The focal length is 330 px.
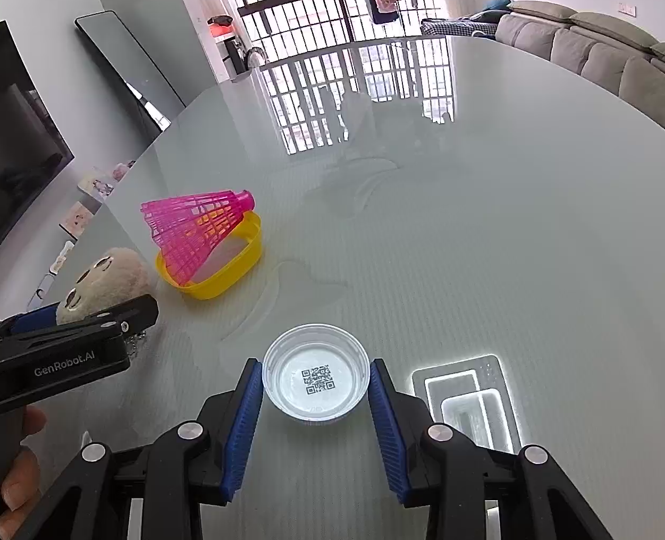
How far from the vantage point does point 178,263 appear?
0.587 feet

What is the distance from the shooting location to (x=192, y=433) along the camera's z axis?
0.070 m

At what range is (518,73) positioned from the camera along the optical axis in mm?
413

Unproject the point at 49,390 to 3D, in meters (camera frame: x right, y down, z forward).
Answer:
(-0.116, 0.047, 0.089)

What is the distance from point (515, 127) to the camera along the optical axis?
27.5 cm

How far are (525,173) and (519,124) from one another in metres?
0.106

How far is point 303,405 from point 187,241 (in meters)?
0.122

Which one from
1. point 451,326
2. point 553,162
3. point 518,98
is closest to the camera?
point 451,326

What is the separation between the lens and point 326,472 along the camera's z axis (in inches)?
4.41

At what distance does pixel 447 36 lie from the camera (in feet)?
2.403

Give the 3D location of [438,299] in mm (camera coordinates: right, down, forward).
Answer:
(54, 14, 159)

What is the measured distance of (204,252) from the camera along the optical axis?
0.184 meters

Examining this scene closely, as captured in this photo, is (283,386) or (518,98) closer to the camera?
(283,386)

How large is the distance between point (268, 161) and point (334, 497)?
290 millimetres

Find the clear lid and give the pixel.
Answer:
[317, 379]

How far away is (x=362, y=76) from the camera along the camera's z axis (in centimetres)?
48.0

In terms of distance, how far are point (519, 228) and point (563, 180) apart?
8.5 centimetres

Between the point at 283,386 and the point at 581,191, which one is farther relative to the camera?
the point at 581,191
